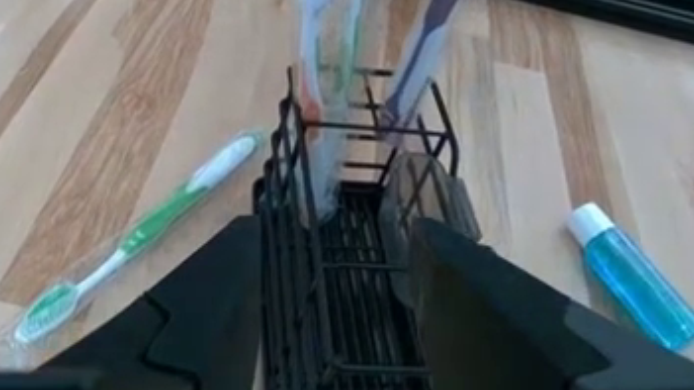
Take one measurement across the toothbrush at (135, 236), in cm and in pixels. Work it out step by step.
Real span ≈ 18.0 cm
Opposite edges: (15, 340), (256, 132)
Span in pixels = sqrt((256 - 15)^2 + (340 - 132)^2) = 318 px
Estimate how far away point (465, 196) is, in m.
0.278
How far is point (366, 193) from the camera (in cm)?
37.1
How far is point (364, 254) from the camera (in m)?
0.344
